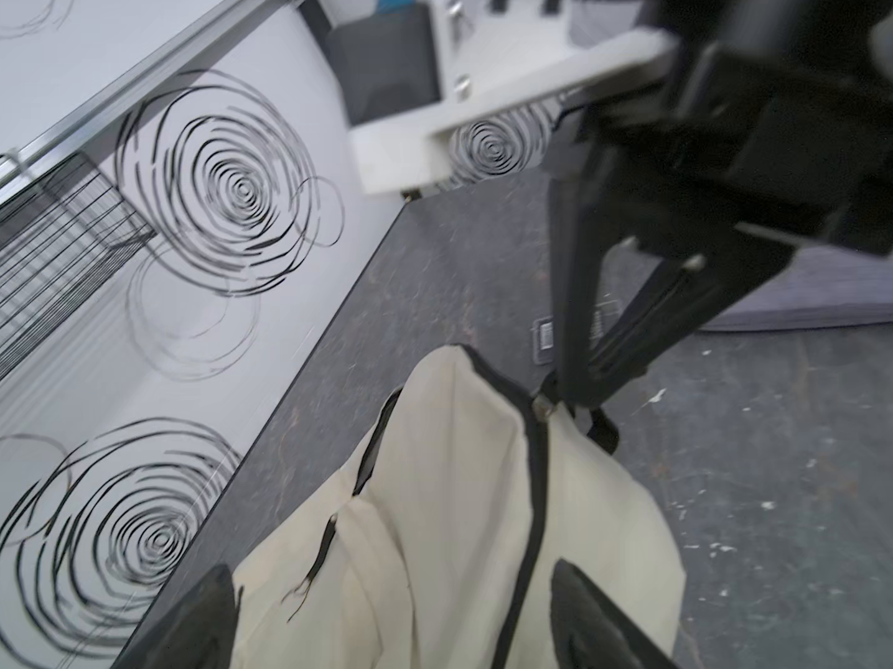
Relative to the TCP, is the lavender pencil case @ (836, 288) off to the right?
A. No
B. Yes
B. Yes

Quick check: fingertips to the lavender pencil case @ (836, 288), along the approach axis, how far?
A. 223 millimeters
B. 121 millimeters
A. 223 millimeters

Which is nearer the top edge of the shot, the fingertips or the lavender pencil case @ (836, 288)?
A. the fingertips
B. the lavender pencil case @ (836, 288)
B. the lavender pencil case @ (836, 288)

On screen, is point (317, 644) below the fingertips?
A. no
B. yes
B. yes

